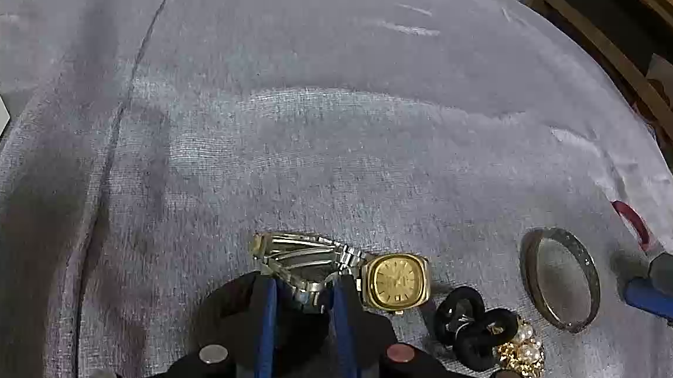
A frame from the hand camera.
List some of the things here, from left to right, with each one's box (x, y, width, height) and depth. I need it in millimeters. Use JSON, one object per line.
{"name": "black hair tie", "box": [434, 286, 84, 86], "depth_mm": 131}
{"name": "metal bangle bracelet", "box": [522, 228, 78, 106], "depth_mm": 176}

